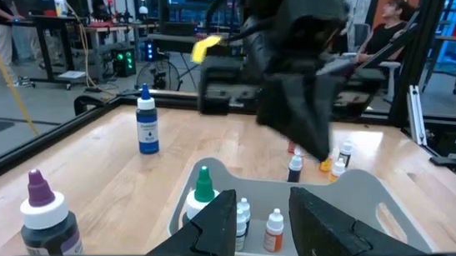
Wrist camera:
- Sideways distance, fingertips to the blue bottle at <147, 121>?
- 0.155m to the left.
- Sideways distance, fingertips to the purple-capped bottle at <47, 216>?
- 0.138m to the left.
- Checking: how far is the blue bottle at <147, 121> from my camera right now?
- 0.437m.
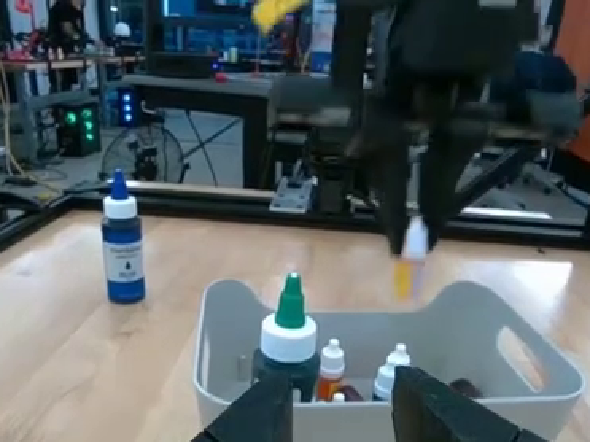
- Sideways distance, fingertips to the larger green-topped bottle at <287, 325>?
- 0.012m to the left.
- Checking: how far is the larger green-topped bottle at <287, 325> from my camera right now?
- 0.249m.
